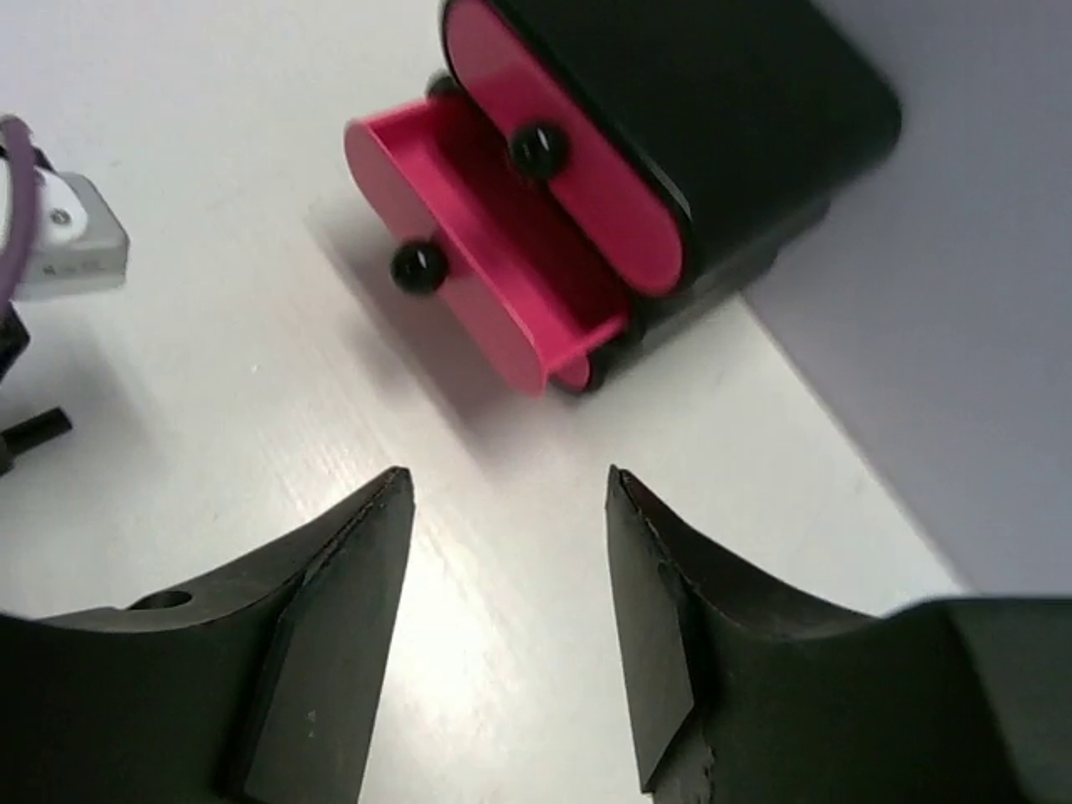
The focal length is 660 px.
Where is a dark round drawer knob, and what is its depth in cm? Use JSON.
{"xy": [541, 143], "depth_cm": 30.8}
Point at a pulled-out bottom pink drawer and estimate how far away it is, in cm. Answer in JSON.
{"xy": [530, 288], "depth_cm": 37.7}
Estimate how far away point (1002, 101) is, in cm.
33.6
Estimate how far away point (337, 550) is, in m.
0.095
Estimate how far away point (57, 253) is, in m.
0.225
